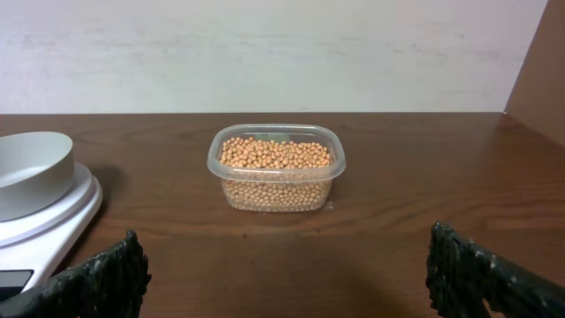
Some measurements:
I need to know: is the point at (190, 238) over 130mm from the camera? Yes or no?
yes
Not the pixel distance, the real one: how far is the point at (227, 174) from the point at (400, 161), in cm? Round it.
It comes to 29cm.
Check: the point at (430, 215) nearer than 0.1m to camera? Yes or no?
no
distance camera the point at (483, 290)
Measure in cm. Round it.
Its depth is about 7cm.
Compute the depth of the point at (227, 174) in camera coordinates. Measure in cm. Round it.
Around 31cm.
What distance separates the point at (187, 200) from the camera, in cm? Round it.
The point at (187, 200) sits about 37cm away.
